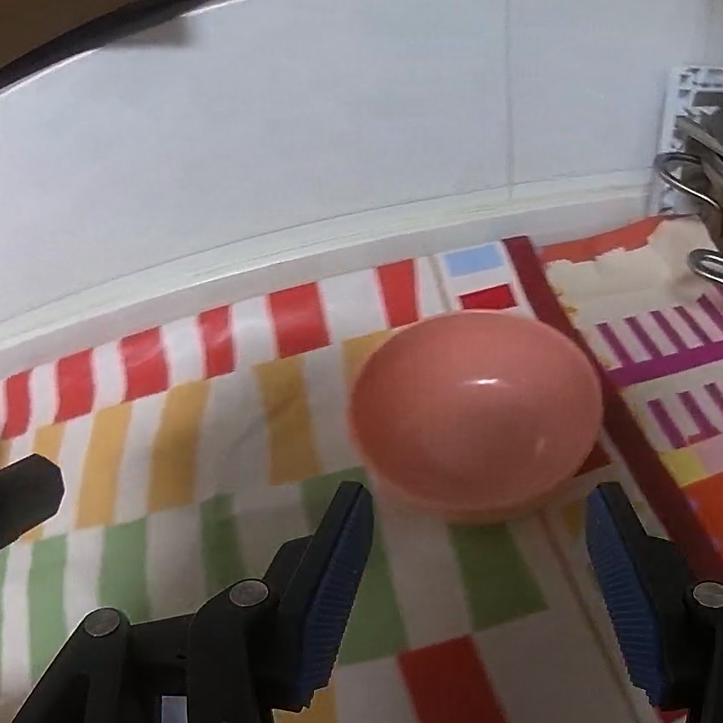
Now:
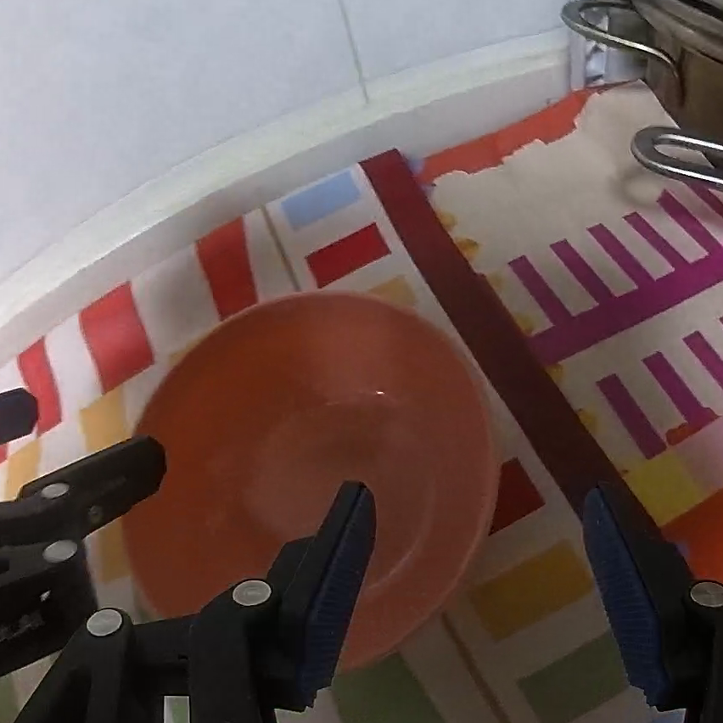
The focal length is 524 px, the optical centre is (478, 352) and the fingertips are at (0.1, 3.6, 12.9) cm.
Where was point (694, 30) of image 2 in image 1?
out of view
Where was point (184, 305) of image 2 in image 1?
[361, 310]
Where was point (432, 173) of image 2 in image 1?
[548, 257]
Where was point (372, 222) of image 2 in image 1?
[507, 282]
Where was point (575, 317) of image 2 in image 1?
[636, 364]
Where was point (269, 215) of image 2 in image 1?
[435, 262]
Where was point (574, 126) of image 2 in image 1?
[647, 241]
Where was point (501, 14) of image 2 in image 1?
[612, 153]
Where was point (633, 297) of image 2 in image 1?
[675, 357]
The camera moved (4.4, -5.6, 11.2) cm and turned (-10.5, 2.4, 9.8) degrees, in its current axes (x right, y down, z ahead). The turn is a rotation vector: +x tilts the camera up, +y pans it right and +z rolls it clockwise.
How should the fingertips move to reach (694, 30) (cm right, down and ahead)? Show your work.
Match in image 1: out of view, so can't triangulate
Estimated depth ~ 17.9 cm
Right of the camera ~ 9.2 cm
Down from the camera ~ -13.8 cm
Offset = (right, down, depth) - fingertips = (9.2, -13.8, 17.9) - (0.1, 3.6, 12.9) = (9.1, -17.4, 5.0) cm
If I closed now, would that point be between the fingertips? no
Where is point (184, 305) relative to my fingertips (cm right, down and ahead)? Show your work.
Match in image 1: (361, 310)
Lens distortion: too large to triangulate
Estimated depth ~ 23.9 cm
Right of the camera ~ -15.2 cm
Down from the camera ~ -2.4 cm
Offset = (right, down, depth) - fingertips = (-15.2, -2.4, 23.9) - (0.1, 3.6, 12.9) = (-15.3, -6.0, 11.0) cm
If I closed now, would that point be between the fingertips? no
